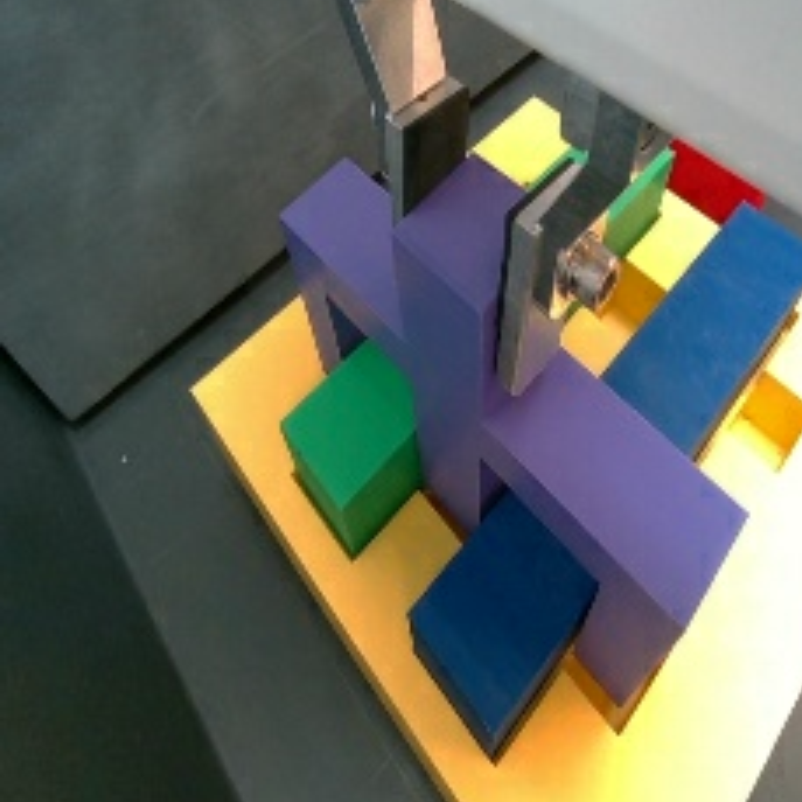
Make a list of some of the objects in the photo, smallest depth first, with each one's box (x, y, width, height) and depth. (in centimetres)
- blue block: [410, 494, 189, 262], 16.0 cm
- green block: [280, 343, 140, 214], 19.3 cm
- green block: [602, 147, 74, 109], 25.1 cm
- yellow board: [564, 193, 154, 182], 26.1 cm
- yellow board: [473, 98, 98, 91], 30.3 cm
- red block: [669, 140, 94, 84], 34.6 cm

